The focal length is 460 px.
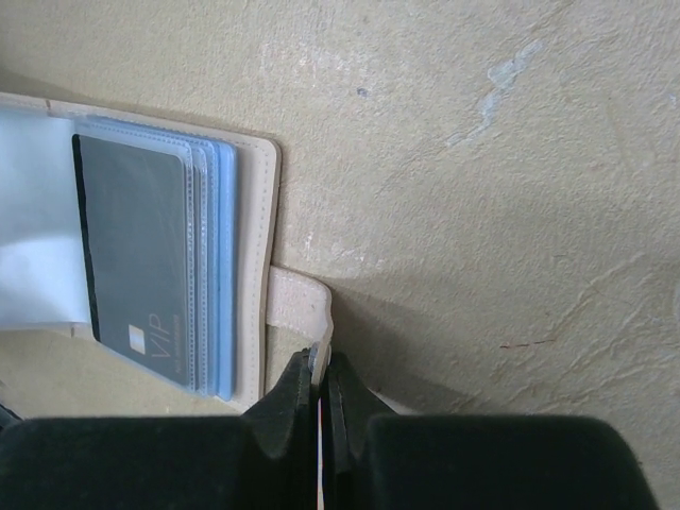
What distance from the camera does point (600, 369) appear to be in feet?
0.39

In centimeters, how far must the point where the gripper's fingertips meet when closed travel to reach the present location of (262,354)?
2.7

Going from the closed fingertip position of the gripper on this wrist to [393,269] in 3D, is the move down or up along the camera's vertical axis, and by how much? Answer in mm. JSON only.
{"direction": "up", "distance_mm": 24}

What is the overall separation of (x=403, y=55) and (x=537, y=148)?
4.1 cm

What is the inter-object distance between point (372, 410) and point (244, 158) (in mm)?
88

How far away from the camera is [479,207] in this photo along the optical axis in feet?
0.39

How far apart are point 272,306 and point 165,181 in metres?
0.06

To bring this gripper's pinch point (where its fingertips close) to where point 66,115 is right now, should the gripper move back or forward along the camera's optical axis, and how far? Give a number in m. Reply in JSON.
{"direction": "forward", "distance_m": 0.026}

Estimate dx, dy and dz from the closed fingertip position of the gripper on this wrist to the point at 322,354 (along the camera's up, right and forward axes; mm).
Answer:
(0, 1, -16)

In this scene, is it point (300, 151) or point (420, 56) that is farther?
point (300, 151)

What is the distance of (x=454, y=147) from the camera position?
0.12 meters

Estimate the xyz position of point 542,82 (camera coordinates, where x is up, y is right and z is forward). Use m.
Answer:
(0.039, 0.046, 0.106)

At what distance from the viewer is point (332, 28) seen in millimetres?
125

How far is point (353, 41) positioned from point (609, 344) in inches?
3.99

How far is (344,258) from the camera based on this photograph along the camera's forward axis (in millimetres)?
142

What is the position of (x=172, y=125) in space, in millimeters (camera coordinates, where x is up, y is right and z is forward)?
(44, -57, 156)

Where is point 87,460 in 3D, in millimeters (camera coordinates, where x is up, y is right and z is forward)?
(-14, -17, 30)

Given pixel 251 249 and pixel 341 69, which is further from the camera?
pixel 251 249

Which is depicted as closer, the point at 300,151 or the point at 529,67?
the point at 529,67

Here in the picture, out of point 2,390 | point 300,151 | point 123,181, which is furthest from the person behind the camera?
point 2,390

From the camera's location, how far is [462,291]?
0.420ft

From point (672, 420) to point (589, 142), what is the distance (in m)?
0.07

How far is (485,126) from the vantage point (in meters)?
0.11

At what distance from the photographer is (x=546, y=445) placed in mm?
32

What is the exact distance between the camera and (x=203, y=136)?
149 millimetres

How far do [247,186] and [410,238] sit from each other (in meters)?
0.05

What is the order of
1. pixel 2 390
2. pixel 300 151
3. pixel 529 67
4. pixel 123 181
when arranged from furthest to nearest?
pixel 2 390, pixel 123 181, pixel 300 151, pixel 529 67
